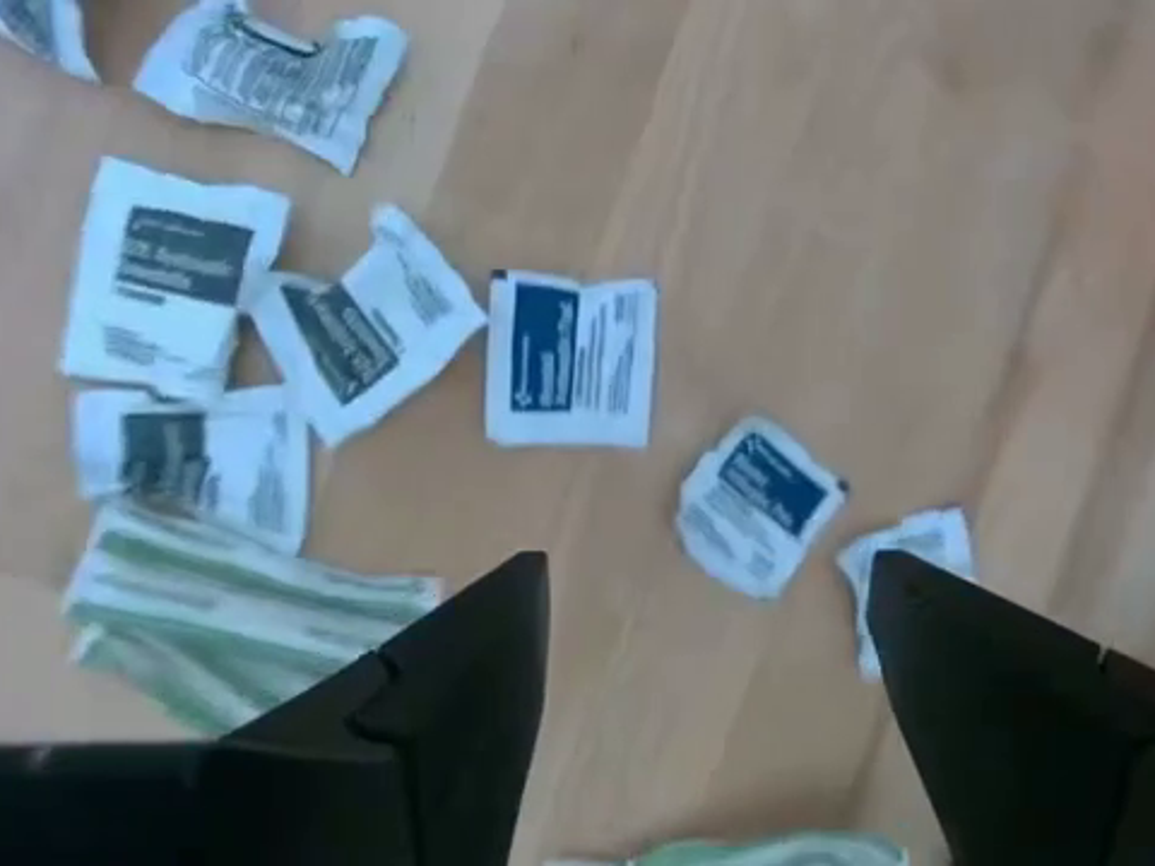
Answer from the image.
Input: What's the grasp width for the small sachet at <756, 503> (cm)? Digits only.
Output: 4.5
Input: What distance is the small sachet at <756, 503> from the camera at (cm)? Digits only.
Output: 23.8
